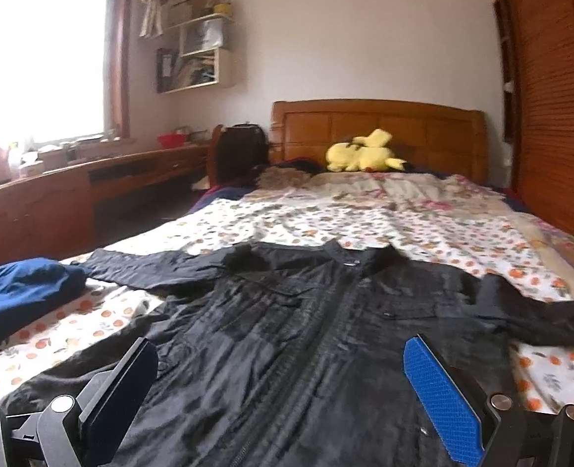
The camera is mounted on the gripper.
### Kindly provide the distance between pixel column 336, row 385 and pixel column 266, row 68. Measure in centimetres.
225

### which is deeper pixel column 266, row 68 or pixel column 394, row 411
pixel column 266, row 68

### Can you measure pixel column 402, row 106 to pixel column 160, row 53 (centimetres)?
185

### Pick the nearer of pixel column 371, row 132 and pixel column 336, row 385.
pixel column 336, row 385

### Compare the depth of pixel column 475, row 353 and pixel column 402, row 106. Which is farther?
pixel column 402, row 106

### Depth of pixel column 160, row 53 from the viewer (centimetres)?
196

